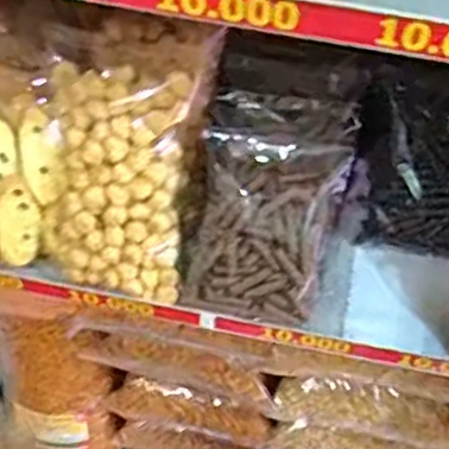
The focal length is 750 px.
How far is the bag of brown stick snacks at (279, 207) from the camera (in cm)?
73.4
